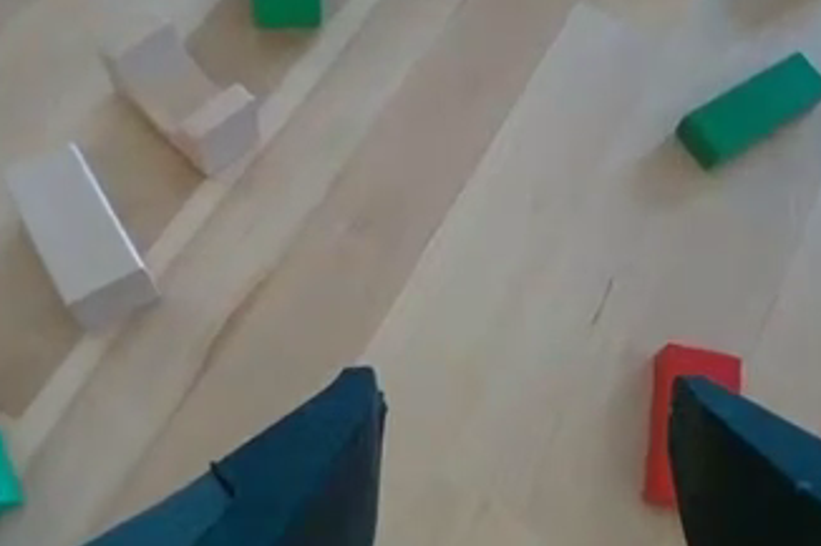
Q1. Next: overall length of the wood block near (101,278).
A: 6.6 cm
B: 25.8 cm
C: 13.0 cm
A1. A

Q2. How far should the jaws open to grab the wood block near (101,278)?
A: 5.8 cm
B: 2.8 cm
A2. B

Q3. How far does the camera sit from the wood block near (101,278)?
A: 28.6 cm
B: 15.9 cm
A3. A

